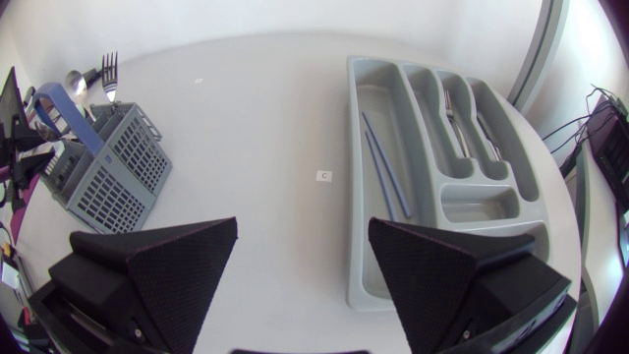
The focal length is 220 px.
Input: does the camera sit more than 40 centimetres from the surface at (248,226)
a. Yes
b. No
Output: b
Input: How far from the surface at (289,176) is the surface at (248,226)?
a. 30 centimetres
b. 8 centimetres
c. 4 centimetres
d. 15 centimetres
Output: b
Input: Estimate how far from the lens the surface at (329,206) is.
a. 43 centimetres
b. 24 centimetres
Output: b
Input: Report the depth value at the surface at (289,176).
a. 27 centimetres
b. 126 centimetres
c. 59 centimetres
Output: a
